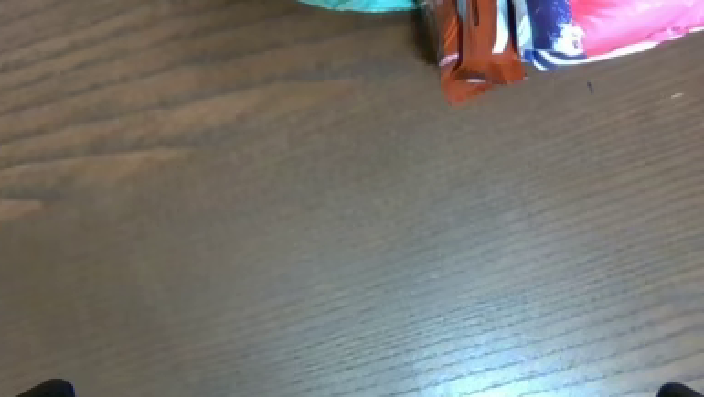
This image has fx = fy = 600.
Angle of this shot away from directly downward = 4 degrees
